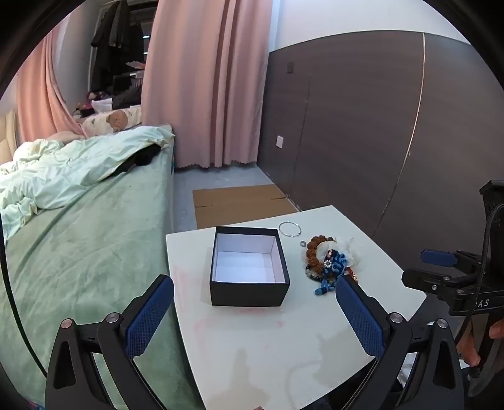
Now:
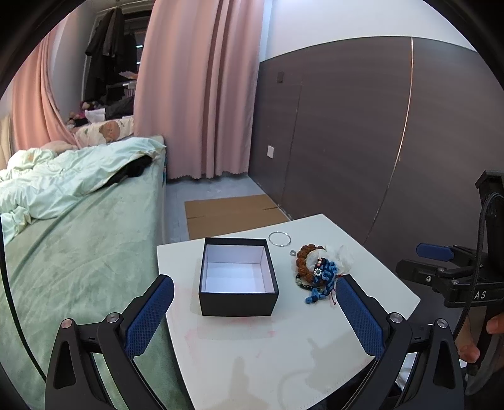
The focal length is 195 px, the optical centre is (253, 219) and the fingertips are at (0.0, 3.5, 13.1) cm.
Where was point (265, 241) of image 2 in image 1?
[276, 230]
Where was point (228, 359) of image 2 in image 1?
[237, 349]
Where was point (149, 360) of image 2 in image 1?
[156, 351]
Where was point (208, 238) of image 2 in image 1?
[219, 227]
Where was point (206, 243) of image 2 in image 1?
[217, 232]
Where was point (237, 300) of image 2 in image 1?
[247, 290]
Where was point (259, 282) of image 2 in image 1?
[270, 272]
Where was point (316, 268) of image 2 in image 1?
[326, 260]
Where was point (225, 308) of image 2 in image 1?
[235, 298]
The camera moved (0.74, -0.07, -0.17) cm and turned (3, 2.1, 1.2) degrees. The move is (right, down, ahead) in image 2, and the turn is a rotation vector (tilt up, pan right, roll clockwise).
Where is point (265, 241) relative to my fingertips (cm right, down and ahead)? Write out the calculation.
Match in image 1: (276, 230)
Lens distortion: small
Without the rotation = (276, 230) rotated by (-3, -2.1, -1.2) degrees = (269, 240)
Disparity in x = 269 - 265 = 4 px, too small to triangulate
Estimated depth: about 32.8 cm
Right of the camera = (x - centre x) * depth / focal length = (265 - 253) * 32.8 / 195 = 2.0 cm
Down from the camera = (y - centre y) * depth / focal length = (241 - 219) * 32.8 / 195 = 3.7 cm
From the fingertips = (right, down, depth) - fingertips = (2.0, 3.7, 32.8) - (0.0, 3.5, 13.1) = (2.0, 0.2, 19.7) cm
Between the fingers? no
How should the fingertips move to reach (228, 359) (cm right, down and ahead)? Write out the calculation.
Match in image 1: (237, 349)
Lens distortion: too large to triangulate
Estimated depth: about 19.9 cm
Right of the camera: about -3.2 cm
Down from the camera: about 17.8 cm
From the fingertips = (right, down, depth) - fingertips = (-3.2, 17.8, 19.9) - (0.0, 3.5, 13.1) = (-3.2, 14.3, 6.8) cm
Between the fingers? no
